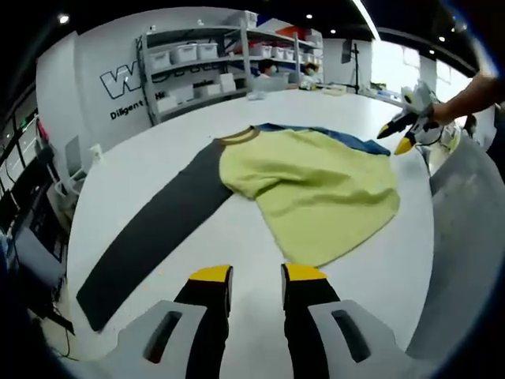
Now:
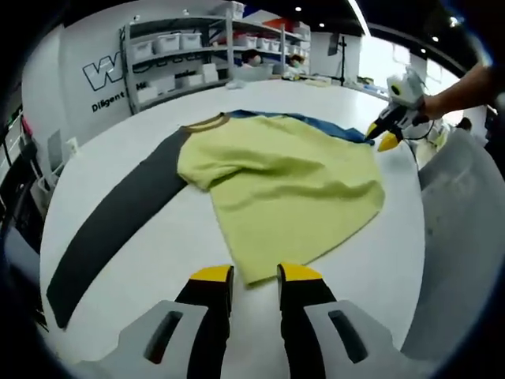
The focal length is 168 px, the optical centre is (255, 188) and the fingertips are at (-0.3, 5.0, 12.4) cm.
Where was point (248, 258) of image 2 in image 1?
[297, 258]
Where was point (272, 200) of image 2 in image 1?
[311, 206]
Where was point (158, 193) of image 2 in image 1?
[206, 200]
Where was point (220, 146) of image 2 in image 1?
[257, 159]
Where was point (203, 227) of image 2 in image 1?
[254, 231]
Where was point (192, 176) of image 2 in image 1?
[239, 186]
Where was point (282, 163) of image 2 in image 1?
[315, 175]
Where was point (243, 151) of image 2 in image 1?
[280, 164]
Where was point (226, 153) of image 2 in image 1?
[264, 165]
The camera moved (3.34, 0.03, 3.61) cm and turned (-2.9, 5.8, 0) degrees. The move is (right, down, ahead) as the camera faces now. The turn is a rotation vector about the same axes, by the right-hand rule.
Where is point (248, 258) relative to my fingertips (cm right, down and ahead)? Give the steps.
Match in image 1: (297, 258)
Lens distortion: too large to triangulate
Depth by eye: about 13.9 cm
Right of the camera: about -0.7 cm
Down from the camera: about 6.1 cm
Offset = (right, down, depth) - fingertips = (-0.7, 6.1, 13.9) - (-0.3, 5.0, 12.4) = (-0.4, 1.1, 1.5) cm
Between the fingers? maybe
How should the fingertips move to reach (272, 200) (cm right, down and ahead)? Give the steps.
Match in image 1: (311, 206)
Lens distortion: too large to triangulate
Depth by eye: about 19.1 cm
Right of the camera = (x - centre x) * depth / focal length = (272 - 255) * 19.1 / 168 = 1.9 cm
Down from the camera = (y - centre y) * depth / focal length = (200 - 188) * 19.1 / 168 = 1.4 cm
Offset = (right, down, depth) - fingertips = (1.9, 1.4, 19.1) - (-0.3, 5.0, 12.4) = (2.2, -3.6, 6.7) cm
Between the fingers? no
